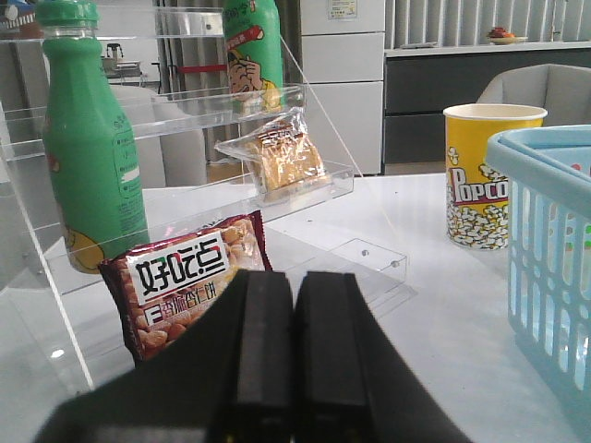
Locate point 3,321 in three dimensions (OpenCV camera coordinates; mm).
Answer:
(-315, 130, 491)

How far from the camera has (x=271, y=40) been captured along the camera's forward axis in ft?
1.71

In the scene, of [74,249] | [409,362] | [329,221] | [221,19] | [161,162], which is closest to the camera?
[74,249]

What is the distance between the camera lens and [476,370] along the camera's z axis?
386 millimetres

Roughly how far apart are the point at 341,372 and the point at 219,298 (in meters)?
0.04

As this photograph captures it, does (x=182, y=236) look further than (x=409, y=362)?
No

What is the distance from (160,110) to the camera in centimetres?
44.2

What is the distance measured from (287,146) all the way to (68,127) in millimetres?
230

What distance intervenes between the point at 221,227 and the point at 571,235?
0.854ft

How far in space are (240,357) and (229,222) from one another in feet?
1.03

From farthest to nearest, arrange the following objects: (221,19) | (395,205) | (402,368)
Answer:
(395,205) → (221,19) → (402,368)

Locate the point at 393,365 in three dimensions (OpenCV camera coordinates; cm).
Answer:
(1.7, 2.9, 8.0)

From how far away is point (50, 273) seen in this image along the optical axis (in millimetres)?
333

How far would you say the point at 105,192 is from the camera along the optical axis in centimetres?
35.0

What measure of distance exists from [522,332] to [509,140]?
17.0 centimetres

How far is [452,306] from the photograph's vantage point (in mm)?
477

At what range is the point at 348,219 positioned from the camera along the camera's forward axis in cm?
72.8

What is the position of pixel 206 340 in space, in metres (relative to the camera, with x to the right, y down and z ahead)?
(-0.016, 0.025, 0.082)

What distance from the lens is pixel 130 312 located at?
33.5 cm

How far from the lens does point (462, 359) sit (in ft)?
1.31

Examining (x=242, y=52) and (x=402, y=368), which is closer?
(x=402, y=368)

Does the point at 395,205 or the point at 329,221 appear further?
the point at 395,205

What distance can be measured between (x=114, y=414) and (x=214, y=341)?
2.4 centimetres
